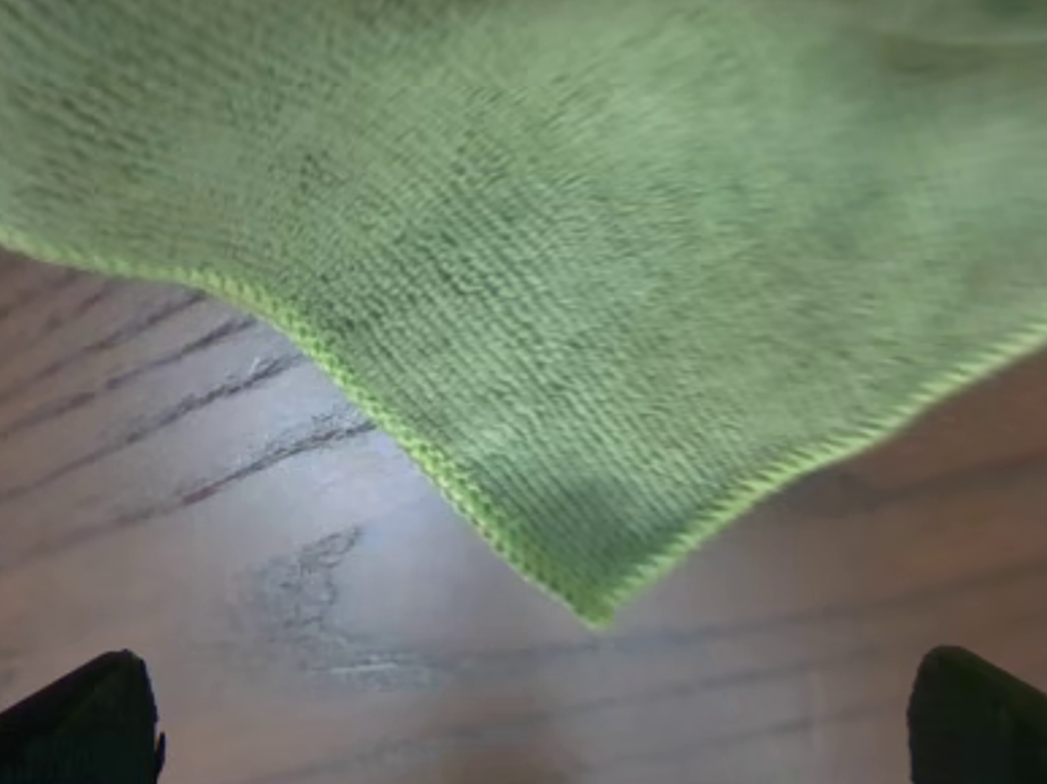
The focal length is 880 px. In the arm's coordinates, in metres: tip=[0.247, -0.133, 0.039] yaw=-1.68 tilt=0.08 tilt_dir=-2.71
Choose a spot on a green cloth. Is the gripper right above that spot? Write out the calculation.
Green cloth: at (664, 182)
Where the gripper would land: (509, 488)
Gap right in the picture ≈ 0.021 m
Gap up in the picture ≈ 0.046 m
Picture right, in the arm's axes = (cos(yaw), sin(yaw)) = (cos(-1.68), sin(-1.68)) = (-0.109, -0.994)
Picture up, in the arm's axes = (-sin(yaw), cos(yaw)) = (0.994, -0.109)
Move = gap right × picture right + gap up × picture up = 0.021 × (-0.109, -0.994) + 0.046 × (0.994, -0.109) = (0.043, -0.026) m
Target = tip + move = (0.247, -0.133) + (0.043, -0.026) = (0.290, -0.159) m
Length of the move = √(0.043² + (-0.026)²) = 0.050 m
Lined up (within 0.02 m)? 0.050 ≥ 0.02, so no
